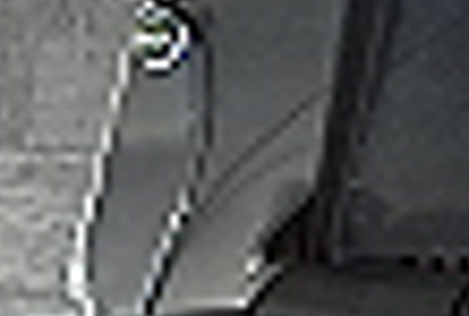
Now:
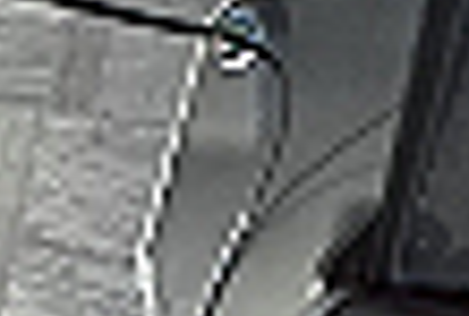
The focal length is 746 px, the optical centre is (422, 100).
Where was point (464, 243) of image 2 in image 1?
[402, 212]
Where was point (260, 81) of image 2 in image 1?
[189, 73]
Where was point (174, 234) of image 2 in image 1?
[108, 238]
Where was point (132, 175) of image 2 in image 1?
[66, 205]
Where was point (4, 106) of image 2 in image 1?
out of view
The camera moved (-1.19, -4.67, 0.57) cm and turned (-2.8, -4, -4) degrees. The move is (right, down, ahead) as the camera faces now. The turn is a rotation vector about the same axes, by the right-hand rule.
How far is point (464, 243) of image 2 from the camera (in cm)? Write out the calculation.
Match in image 1: (402, 212)
Lens distortion: small
With the camera's turn undone = (402, 212) rotated by (2.8, 4, 4) degrees = (448, 175)
Shift in y = 175 - 243 = -68 px
Pixels from centre = 175 - 100 = 75 px
Depth = (focal length × move down - pixels from centre × move ahead) / shift = (746 × (-4.67) - 75 × 0.57) / (-68) = (-3483.82 - 42.75) / (-68) = -3526.57 / (-68) = 51.9 cm
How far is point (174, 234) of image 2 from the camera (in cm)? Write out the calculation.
Match in image 1: (108, 238)
Lens distortion: small
With the camera's turn undone = (108, 238) rotated by (2.8, 4, 4) degrees = (162, 178)
Shift in y = 178 - 234 = -56 px
Pixels from centre = 178 - 100 = 78 px
Depth = (focal length × move down - pixels from centre × move ahead) / shift = (746 × (-4.67) - 78 × 0.57) / (-56) = (-3483.82 - 44.46) / (-56) = -3528.28 / (-56) = 63.0 cm
